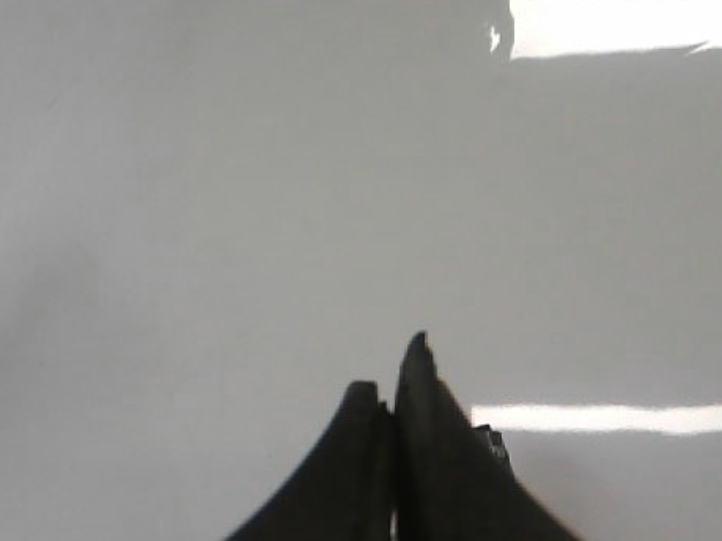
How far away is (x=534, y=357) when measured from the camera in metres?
0.440

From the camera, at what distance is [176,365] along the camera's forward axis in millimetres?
457

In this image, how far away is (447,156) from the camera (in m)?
0.471

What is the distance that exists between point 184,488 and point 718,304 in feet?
1.052

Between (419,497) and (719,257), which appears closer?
(419,497)

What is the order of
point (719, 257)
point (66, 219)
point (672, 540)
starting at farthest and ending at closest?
1. point (66, 219)
2. point (719, 257)
3. point (672, 540)

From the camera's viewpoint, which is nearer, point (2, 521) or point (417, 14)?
point (2, 521)

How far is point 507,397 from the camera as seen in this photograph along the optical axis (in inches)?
17.19

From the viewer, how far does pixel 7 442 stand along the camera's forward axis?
455 mm

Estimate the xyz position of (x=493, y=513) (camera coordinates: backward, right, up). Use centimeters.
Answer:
(-8.1, 1.4, -2.6)

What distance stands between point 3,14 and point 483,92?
1.038 feet

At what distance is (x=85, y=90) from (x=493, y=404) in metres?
0.320

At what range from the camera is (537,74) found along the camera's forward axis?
1.562 feet

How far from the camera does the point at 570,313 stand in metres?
0.444

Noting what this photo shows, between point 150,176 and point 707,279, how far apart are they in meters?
0.340

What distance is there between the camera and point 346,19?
1.626 ft

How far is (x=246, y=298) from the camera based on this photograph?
1.517 feet

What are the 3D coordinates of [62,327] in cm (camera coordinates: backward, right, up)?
(-46.8, -17.6, -3.4)

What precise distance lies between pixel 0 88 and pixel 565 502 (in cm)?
42.7

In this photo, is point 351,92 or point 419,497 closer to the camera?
point 419,497

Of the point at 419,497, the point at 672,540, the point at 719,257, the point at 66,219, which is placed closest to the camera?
the point at 419,497

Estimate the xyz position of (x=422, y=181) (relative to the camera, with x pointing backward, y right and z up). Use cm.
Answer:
(-46.9, 3.8, 5.4)

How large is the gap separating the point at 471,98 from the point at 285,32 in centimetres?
12.7
